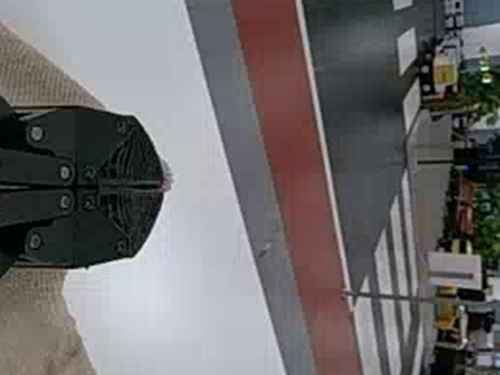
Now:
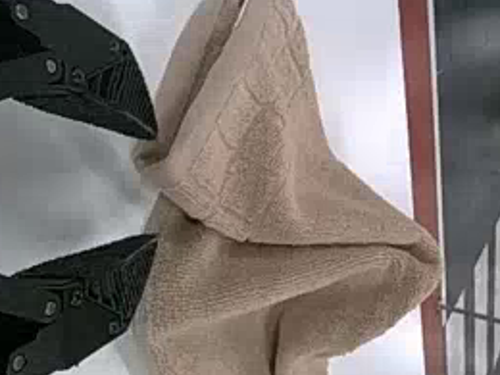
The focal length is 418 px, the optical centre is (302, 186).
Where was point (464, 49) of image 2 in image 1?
[339, 49]
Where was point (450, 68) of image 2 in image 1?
[327, 65]
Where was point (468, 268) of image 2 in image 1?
[368, 254]
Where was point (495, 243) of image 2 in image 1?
[392, 228]
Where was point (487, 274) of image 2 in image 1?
[388, 257]
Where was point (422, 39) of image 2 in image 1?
[294, 38]
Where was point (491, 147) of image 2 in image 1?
[376, 138]
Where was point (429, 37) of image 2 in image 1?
[302, 36]
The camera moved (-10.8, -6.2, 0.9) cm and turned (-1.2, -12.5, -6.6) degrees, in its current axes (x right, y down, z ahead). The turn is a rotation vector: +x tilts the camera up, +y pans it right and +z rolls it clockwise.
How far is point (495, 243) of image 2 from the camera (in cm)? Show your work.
Match in image 1: (392, 228)
Lens distortion: small
With the camera's turn undone = (392, 228) rotated by (1.2, 12.5, 6.6) degrees = (488, 238)
Disparity in x = 488 - 495 = -7 px, too small to triangulate
Estimated depth ~ 498.6 cm
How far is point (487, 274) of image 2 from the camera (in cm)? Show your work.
Match in image 1: (388, 257)
Lens distortion: small
With the camera's turn undone = (388, 257) rotated by (1.2, 12.5, 6.6) degrees = (479, 268)
Disparity in x = 479 - 487 = -8 px, too small to triangulate
Estimated depth ~ 472.4 cm
